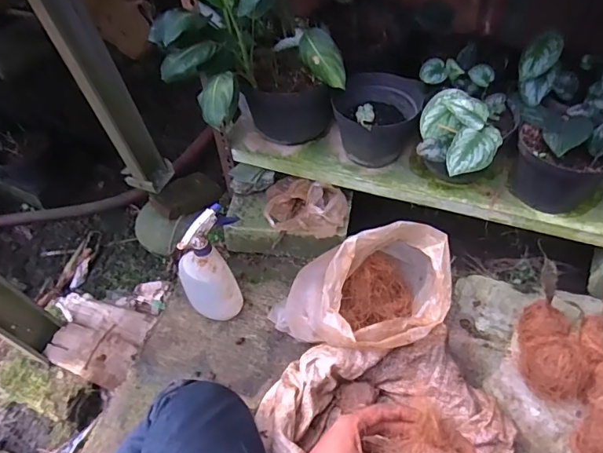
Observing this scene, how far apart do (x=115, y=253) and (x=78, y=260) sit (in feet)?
0.276

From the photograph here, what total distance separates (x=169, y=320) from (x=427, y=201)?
1.872ft

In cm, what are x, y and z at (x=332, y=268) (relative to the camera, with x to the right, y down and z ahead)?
(4.6, 6.3, 66.6)

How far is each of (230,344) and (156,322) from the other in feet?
0.565

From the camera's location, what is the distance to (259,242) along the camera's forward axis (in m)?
0.977

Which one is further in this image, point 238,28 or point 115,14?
point 115,14

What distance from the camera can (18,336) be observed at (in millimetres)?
853

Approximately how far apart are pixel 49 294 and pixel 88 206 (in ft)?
0.954

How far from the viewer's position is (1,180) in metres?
1.273

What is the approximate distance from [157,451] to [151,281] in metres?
0.559

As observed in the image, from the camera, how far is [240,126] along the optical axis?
107.3 centimetres

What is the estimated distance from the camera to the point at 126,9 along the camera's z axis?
1.181 metres

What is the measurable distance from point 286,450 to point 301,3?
1.006 m

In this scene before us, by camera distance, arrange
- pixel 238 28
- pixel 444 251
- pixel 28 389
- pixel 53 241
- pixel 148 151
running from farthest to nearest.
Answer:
pixel 53 241 → pixel 148 151 → pixel 28 389 → pixel 238 28 → pixel 444 251

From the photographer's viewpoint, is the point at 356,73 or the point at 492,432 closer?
the point at 492,432

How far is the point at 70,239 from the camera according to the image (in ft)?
3.908

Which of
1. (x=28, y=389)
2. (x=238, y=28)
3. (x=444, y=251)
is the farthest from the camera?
(x=28, y=389)

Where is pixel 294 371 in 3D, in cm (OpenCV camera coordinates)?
(-1.2, 24.6, 76.5)

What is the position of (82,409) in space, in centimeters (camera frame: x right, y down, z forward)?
(-41.0, 34.3, 85.7)

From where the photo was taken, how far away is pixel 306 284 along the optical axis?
29.60 inches

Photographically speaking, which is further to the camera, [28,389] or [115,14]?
[115,14]

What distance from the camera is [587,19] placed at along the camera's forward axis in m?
0.934

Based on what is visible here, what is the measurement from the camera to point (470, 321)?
87.3 centimetres
